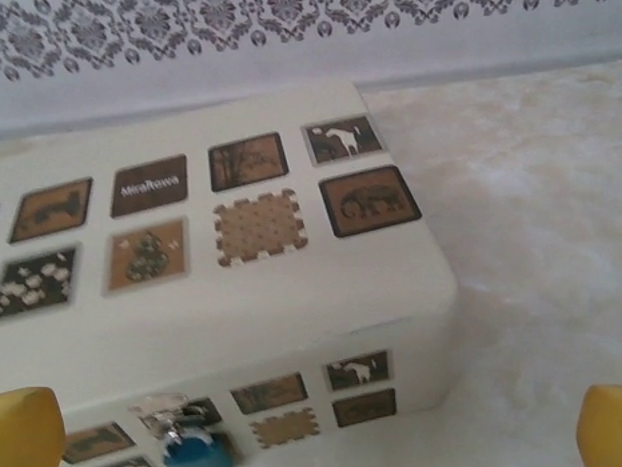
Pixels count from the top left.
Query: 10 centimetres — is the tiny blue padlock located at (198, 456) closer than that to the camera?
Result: No
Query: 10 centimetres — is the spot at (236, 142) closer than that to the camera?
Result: No
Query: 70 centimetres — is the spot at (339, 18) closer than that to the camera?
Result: Yes
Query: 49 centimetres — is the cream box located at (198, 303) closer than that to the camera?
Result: Yes
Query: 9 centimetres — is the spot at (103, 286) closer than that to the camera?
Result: No
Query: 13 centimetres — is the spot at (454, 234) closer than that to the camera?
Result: No
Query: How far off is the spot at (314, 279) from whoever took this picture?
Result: I'd say 21.2 centimetres.
